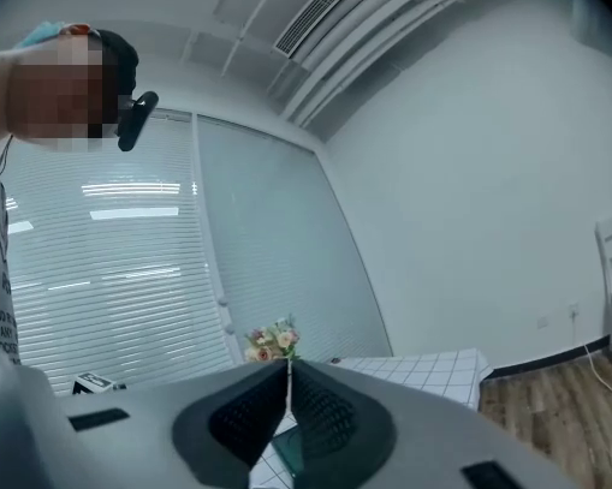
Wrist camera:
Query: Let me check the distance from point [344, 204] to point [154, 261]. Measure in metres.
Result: It's about 1.426 m.
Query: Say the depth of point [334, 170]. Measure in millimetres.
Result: Somewhere near 1795 mm.
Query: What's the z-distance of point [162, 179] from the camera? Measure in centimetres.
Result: About 68.0 cm.
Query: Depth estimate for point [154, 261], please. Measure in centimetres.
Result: About 53.2 cm from the camera.
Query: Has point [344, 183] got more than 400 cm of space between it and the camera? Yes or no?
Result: No
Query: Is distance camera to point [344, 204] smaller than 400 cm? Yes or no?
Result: Yes
